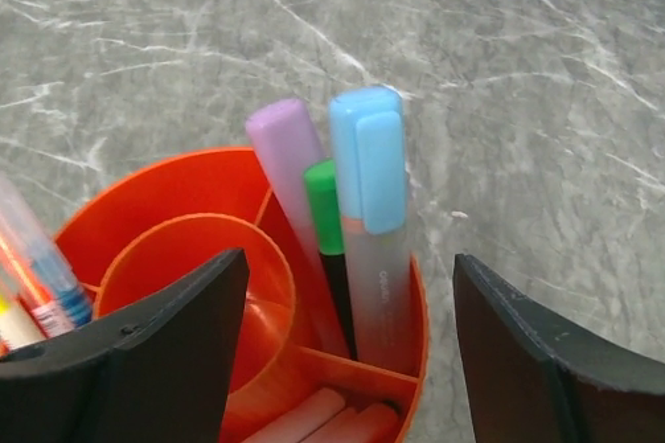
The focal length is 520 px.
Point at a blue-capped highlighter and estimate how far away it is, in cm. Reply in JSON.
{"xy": [365, 117], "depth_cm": 15.4}
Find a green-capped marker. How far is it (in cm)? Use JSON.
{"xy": [321, 185], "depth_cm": 18.2}
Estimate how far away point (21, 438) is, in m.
0.056
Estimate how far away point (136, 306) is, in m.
0.101
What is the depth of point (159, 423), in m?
0.090
